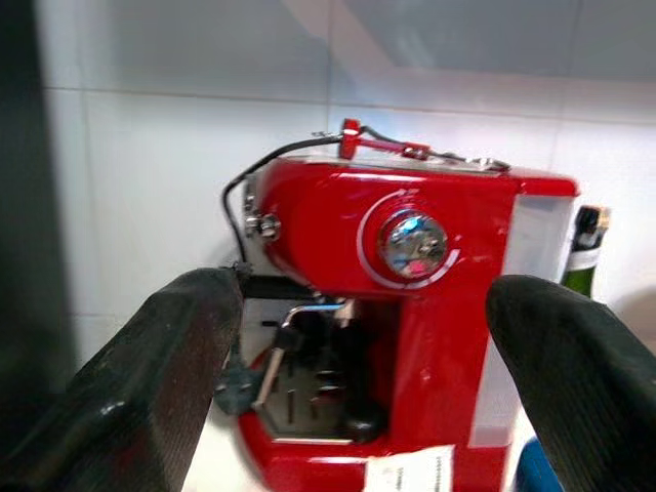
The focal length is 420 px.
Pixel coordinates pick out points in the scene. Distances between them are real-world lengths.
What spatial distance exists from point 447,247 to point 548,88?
34.1 cm

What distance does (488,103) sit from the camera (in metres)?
0.511

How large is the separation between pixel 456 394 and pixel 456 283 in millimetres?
92

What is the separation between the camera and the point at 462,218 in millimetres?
297

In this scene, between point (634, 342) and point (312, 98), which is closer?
point (634, 342)

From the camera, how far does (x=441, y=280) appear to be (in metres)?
0.306

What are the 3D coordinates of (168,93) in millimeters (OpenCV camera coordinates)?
(-188, -178, 479)

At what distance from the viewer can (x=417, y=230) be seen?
0.953 ft

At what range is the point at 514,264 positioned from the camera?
0.309 metres

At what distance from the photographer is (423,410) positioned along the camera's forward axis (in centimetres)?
33.4

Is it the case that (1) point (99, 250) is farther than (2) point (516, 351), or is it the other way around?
(1) point (99, 250)

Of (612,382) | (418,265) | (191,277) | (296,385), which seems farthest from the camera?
(296,385)

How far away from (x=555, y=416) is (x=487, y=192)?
24.3 cm

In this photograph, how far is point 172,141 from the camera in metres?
0.491

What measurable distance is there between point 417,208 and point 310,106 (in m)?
0.262

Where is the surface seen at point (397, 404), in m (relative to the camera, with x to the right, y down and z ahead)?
(0.054, 0.128, 0.340)

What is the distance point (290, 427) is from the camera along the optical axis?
0.376 meters

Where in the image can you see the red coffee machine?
(411, 339)
